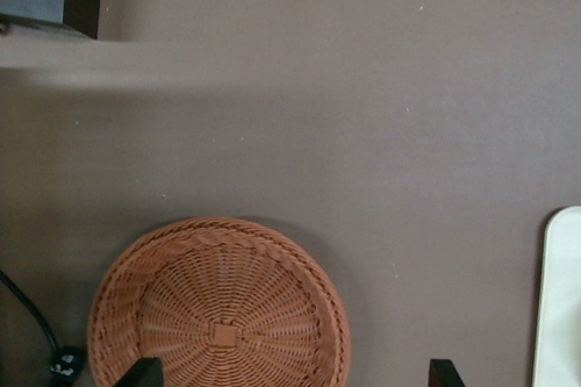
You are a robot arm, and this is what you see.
Is the gap between the fingertips and the basket located at (220, 337) smaller than 20 inches? Yes
